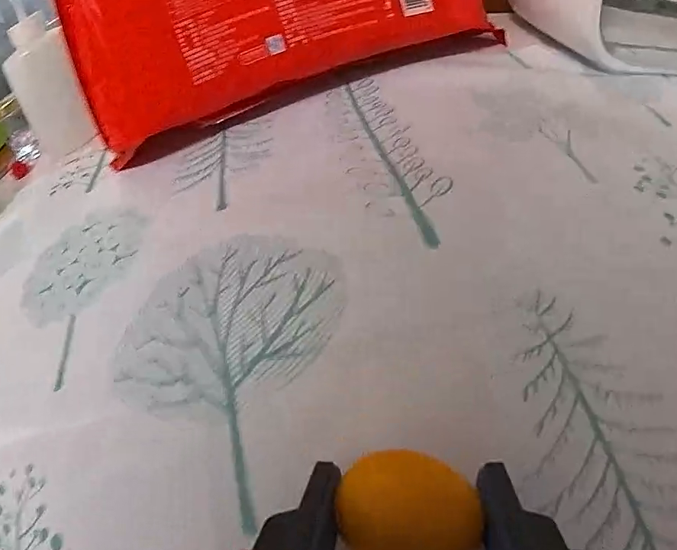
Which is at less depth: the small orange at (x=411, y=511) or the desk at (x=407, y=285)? the small orange
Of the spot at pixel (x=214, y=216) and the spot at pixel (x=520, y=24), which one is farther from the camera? the spot at pixel (x=520, y=24)
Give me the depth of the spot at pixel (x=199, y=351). 16.7 cm
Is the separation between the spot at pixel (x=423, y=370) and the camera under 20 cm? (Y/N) Y
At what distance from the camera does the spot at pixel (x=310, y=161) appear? 24.0 cm
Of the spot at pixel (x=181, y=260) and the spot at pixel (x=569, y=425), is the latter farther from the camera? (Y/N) N
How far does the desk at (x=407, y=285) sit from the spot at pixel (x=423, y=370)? 3.7 cm
